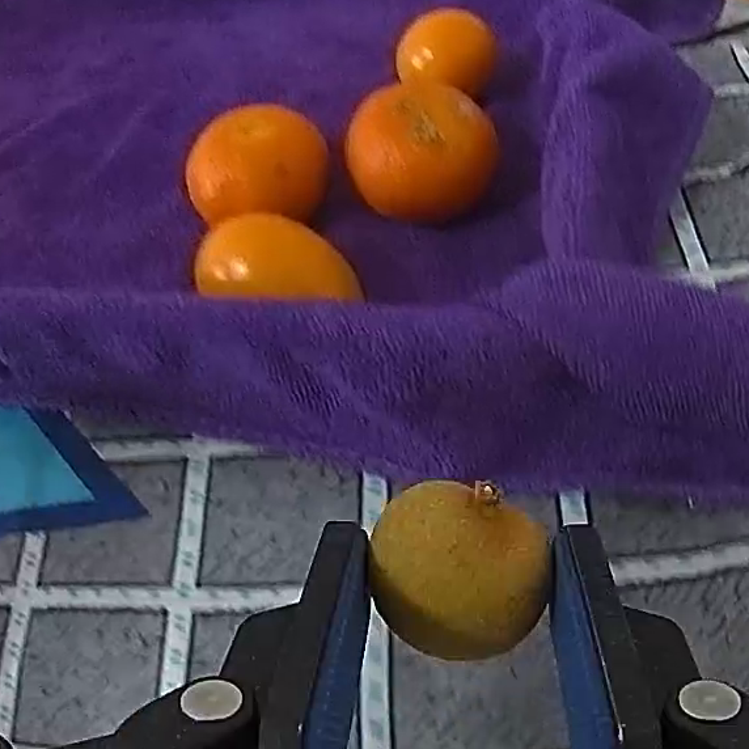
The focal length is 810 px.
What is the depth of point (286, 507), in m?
0.175
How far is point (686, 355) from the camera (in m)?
0.148
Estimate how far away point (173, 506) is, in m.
0.177
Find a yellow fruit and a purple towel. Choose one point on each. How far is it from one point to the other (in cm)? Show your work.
Yellow fruit: pixel (461, 571), depth ≈ 10.9 cm
Purple towel: pixel (520, 346), depth ≈ 15.5 cm
Gap in the image plane ≈ 3.3 cm
Depth gap = 15.5 - 10.9 = 4.6 cm
Total distance = √(gap in the image plane² + depth gap²) = √(3.3² + 4.6²) = 5.7 cm
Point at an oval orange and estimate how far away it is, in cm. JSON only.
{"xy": [250, 252], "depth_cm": 18.4}
